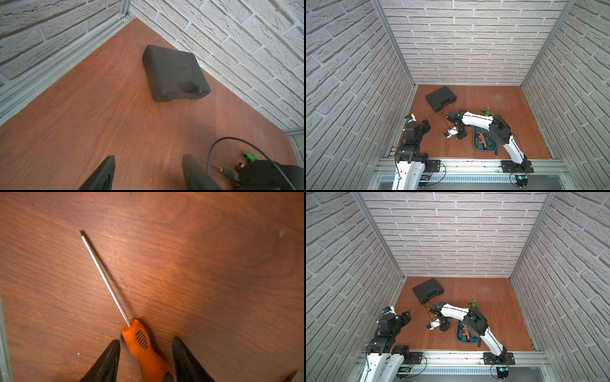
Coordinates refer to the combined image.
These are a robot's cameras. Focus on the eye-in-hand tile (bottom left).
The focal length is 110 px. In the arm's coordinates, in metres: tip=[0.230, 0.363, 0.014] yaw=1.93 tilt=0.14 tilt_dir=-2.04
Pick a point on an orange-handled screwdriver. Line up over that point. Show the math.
Orange-handled screwdriver: at (143, 349)
Spot straight below the gripper: (149, 346)
Gap right in the picture ≈ -0.004 m
Gap up in the picture ≈ 0.010 m (measured in the arm's xy plane; from this camera angle, the point appears below the landing spot)
Picture right, in the arm's axes = (cos(yaw), sin(yaw)) = (cos(1.93), sin(1.93)) = (-0.352, 0.936)
Picture up, in the arm's axes = (-sin(yaw), cos(yaw)) = (-0.936, -0.352)
Move = gap right × picture right + gap up × picture up = -0.004 × (-0.352, 0.936) + 0.010 × (-0.936, -0.352) = (-0.008, -0.007) m
New position = tip + move = (0.230, 0.363) + (-0.008, -0.007) = (0.222, 0.356) m
Length of the move = √((-0.008)² + (-0.007)²) = 0.011 m
Already lined up (within 0.02 m)? 0.011 < 0.02, so yes
